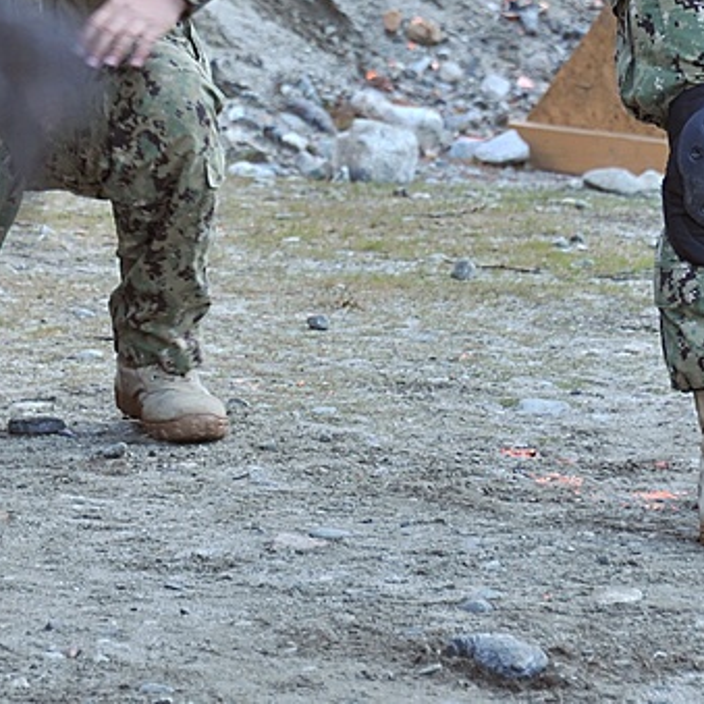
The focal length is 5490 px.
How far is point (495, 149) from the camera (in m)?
16.172
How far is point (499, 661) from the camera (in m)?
6.754
